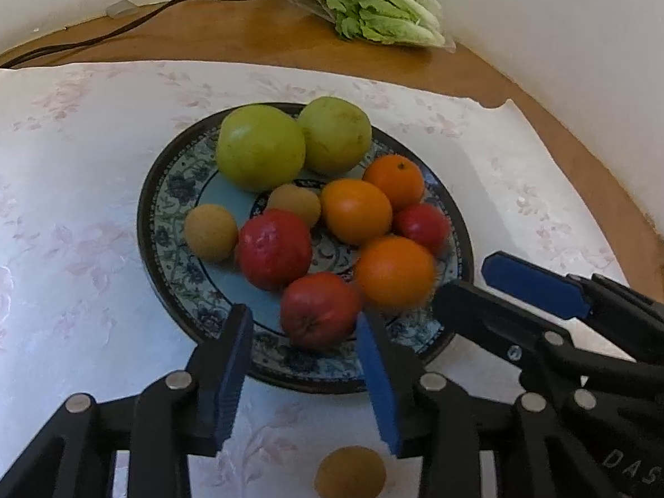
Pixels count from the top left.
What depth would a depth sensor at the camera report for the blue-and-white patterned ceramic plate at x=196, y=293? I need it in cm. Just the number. 13.5
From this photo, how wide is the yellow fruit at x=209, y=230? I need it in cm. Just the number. 2.4
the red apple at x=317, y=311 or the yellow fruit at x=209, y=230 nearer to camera red apple
